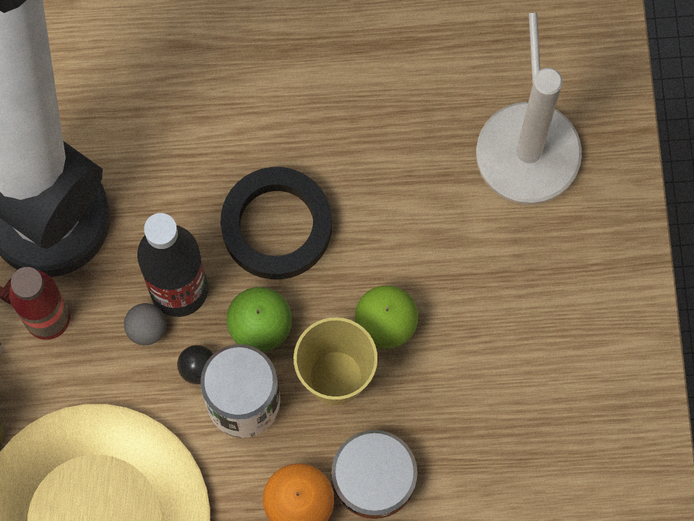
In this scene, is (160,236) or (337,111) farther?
(337,111)

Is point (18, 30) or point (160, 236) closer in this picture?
point (18, 30)

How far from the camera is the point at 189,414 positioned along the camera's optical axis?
7.222 ft

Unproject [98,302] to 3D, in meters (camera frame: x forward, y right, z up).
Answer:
(2.230, -0.254, -0.043)

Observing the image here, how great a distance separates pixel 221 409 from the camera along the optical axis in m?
2.09

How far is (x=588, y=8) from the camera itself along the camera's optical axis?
2.31 meters

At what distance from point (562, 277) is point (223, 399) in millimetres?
387

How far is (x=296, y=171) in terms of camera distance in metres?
2.24

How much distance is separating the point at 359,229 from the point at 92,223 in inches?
10.78

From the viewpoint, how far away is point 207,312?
2.23m

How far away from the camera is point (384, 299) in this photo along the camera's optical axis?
2.17 meters

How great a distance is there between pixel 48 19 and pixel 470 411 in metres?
0.61

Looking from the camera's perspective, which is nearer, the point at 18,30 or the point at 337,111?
the point at 18,30

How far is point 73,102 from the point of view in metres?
2.28

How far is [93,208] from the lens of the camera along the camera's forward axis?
7.281ft

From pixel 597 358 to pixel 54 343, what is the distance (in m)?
0.55

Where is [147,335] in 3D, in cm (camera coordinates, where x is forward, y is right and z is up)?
(218.5, -20.0, -7.5)
